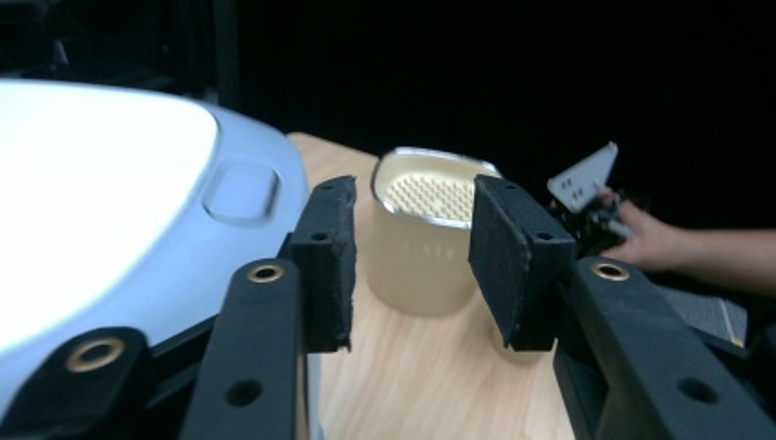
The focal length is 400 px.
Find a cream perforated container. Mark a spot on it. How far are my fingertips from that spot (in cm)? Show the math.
Where the fingertips would meet: at (423, 227), depth ≈ 11.2 cm
Cream perforated container: at (421, 281), depth ≈ 40.2 cm
Forward = object depth - fingertip depth = 40.2 - 11.2 = 29.0 cm
Right of the fingertips ≈ 2.4 cm
Down from the fingertips ≈ 6.0 cm
Distance = √(forward² + right² + down²) = √(29.0² + 2.4² + 6.0²) = 29.7 cm
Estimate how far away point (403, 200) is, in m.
0.43
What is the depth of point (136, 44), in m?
1.73
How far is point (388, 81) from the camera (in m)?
1.20
